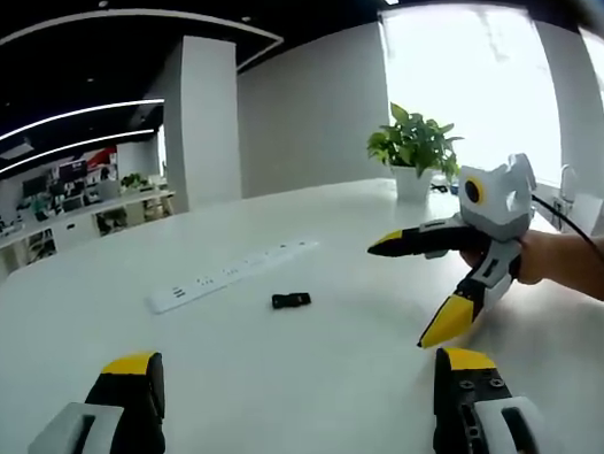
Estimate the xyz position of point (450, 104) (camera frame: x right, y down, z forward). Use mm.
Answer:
(1403, -1179, 1772)

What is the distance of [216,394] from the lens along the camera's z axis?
141mm

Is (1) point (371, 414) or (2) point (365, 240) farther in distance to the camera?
(2) point (365, 240)

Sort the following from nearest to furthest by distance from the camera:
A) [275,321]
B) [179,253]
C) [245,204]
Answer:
[275,321] → [179,253] → [245,204]

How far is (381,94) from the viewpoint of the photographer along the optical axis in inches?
84.19

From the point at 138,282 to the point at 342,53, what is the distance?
2908 millimetres

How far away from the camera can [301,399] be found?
14.0cm

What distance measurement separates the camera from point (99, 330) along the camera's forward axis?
0.191 m

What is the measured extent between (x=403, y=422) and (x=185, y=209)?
105.93 inches

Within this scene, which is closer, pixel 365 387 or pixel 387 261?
pixel 365 387

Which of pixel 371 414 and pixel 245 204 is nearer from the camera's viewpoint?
pixel 371 414

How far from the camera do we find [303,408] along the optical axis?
13.2cm

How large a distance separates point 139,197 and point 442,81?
10.236 ft

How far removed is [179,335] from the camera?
0.206 meters

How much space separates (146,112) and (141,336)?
6159 millimetres

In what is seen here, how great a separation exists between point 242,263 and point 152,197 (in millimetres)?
2027

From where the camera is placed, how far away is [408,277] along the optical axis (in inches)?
11.97

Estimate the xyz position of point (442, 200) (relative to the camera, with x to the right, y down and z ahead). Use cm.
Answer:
(56.1, -11.2, 85.4)

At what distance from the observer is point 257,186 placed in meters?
3.663

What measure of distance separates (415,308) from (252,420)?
0.198m

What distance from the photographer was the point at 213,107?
228.1 centimetres

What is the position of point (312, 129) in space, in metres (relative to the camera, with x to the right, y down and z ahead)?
(0.136, -1.177, 2.774)

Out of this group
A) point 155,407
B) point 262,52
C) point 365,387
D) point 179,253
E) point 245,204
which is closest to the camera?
point 155,407
